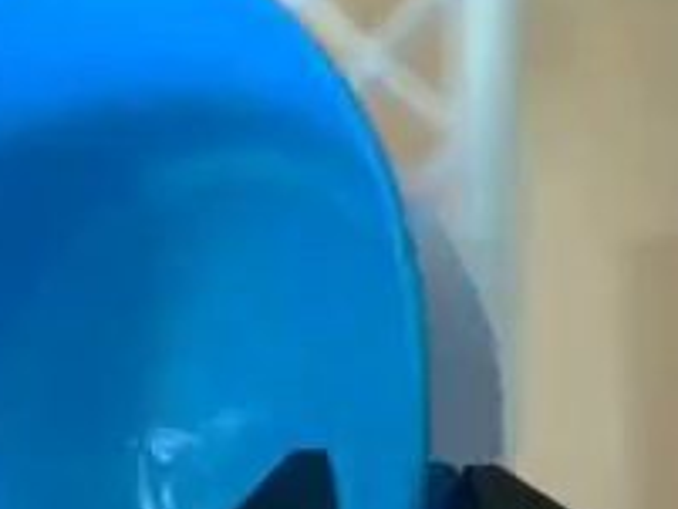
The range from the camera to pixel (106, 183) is 16.3 cm.
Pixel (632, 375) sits 30.0 cm from the camera.
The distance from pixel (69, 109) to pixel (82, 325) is 3.5 cm.
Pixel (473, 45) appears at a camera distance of 17.0 cm.
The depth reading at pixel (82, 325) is 17.0 cm.
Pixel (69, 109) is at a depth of 15.5 cm.
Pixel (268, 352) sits 15.6 cm from the camera.
